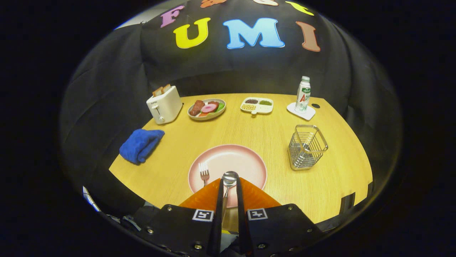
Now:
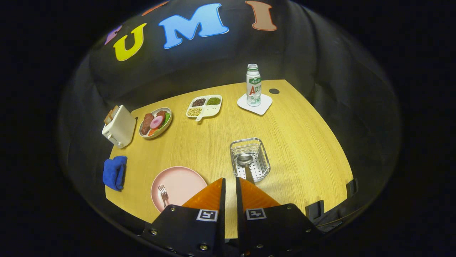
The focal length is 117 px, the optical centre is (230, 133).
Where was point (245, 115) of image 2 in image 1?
[294, 118]
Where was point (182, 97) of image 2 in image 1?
[234, 96]
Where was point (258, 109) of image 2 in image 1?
[305, 115]
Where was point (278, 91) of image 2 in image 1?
[319, 106]
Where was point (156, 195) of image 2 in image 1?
[195, 172]
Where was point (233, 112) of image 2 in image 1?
[284, 114]
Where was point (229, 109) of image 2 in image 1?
[280, 111]
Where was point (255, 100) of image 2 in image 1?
[303, 107]
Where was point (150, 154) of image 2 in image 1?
[196, 133]
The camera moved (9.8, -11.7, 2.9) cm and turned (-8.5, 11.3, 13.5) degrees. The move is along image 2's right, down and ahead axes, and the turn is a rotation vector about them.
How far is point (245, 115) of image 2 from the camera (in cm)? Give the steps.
In image 1: (294, 118)
Lens distortion: too large to triangulate
Depth ≈ 44.9 cm
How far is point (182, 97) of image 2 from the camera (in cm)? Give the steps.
In image 1: (234, 96)
Lens distortion: too large to triangulate
Depth ≈ 63.7 cm
